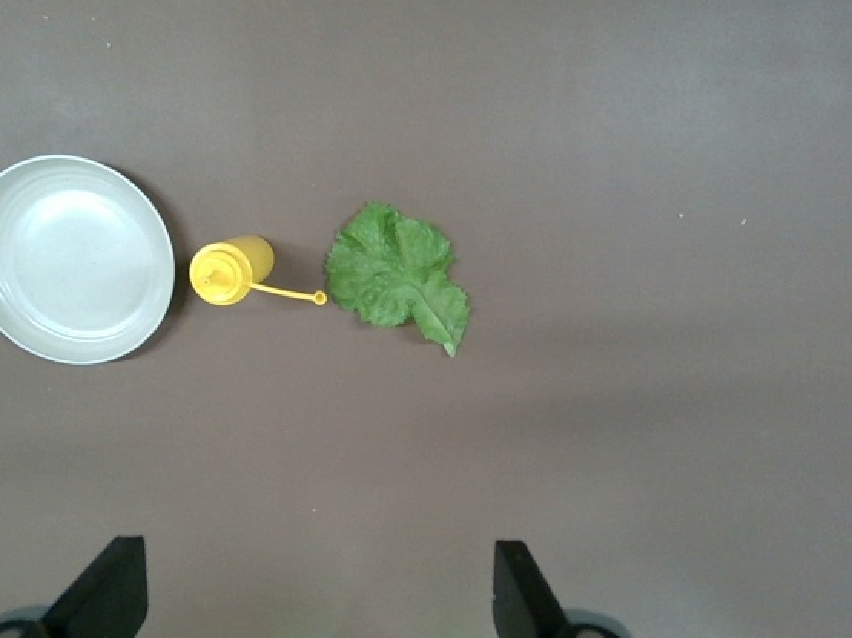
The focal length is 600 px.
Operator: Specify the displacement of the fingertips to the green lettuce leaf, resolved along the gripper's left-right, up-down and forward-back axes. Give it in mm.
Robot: 45 millimetres right, 80 millimetres up, 427 millimetres forward
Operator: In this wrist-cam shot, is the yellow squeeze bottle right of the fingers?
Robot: no
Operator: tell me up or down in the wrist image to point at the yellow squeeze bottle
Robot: up
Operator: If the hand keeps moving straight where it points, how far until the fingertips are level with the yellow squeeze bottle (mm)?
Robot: about 286 millimetres
